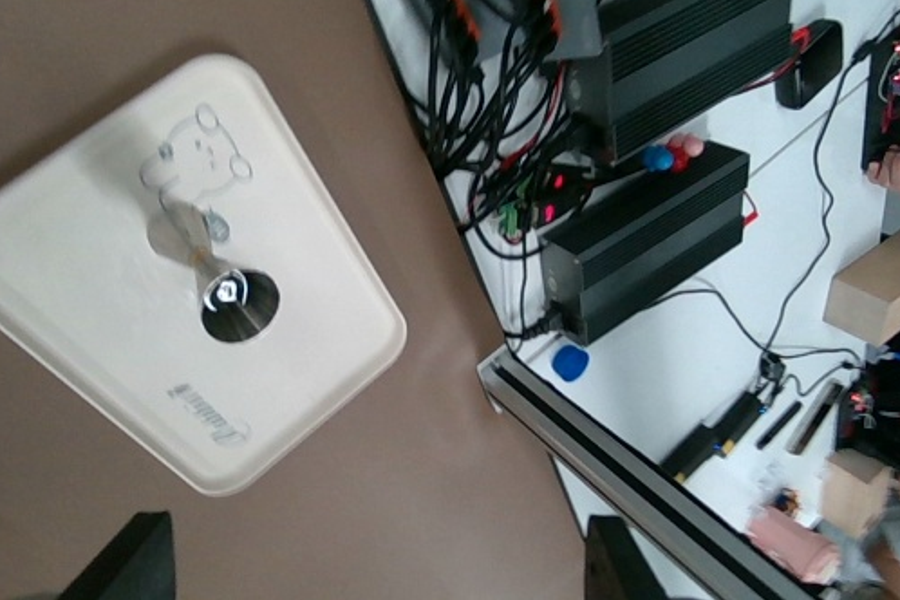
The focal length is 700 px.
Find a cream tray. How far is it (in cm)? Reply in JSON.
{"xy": [56, 257], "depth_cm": 43.2}
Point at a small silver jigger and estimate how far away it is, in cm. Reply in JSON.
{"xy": [234, 304], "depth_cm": 38.0}
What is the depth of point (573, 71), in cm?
58.5
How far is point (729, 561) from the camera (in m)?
0.49
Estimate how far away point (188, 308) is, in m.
0.50
